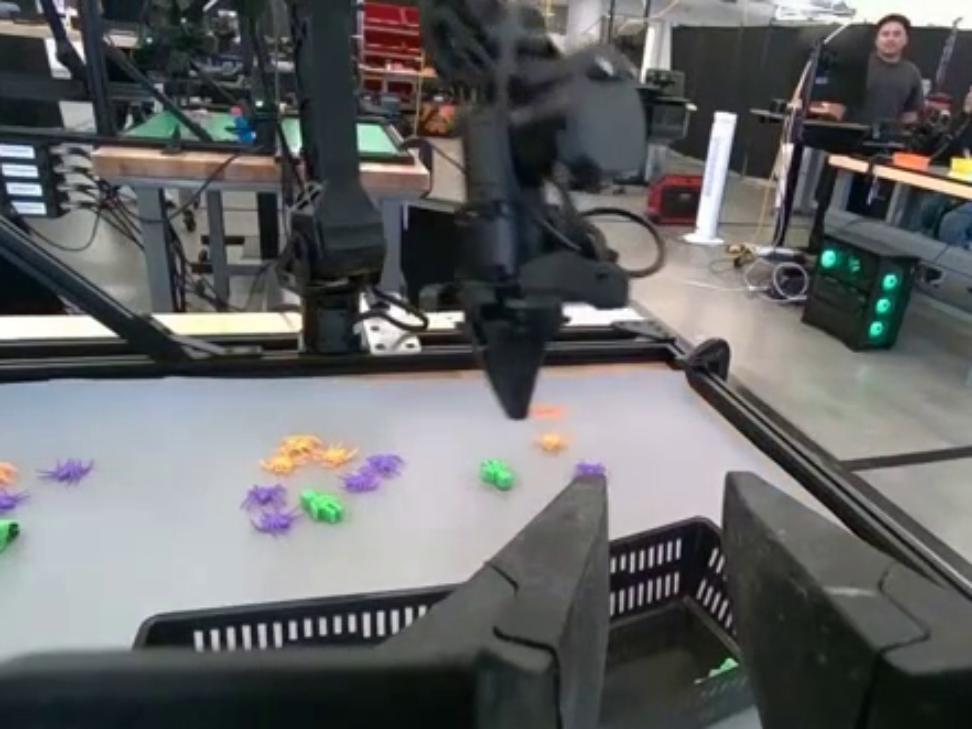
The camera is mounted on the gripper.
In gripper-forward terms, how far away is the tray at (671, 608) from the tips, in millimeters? Roughly 279 mm.
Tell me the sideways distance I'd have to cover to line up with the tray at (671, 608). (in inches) Right by 1.4 in.
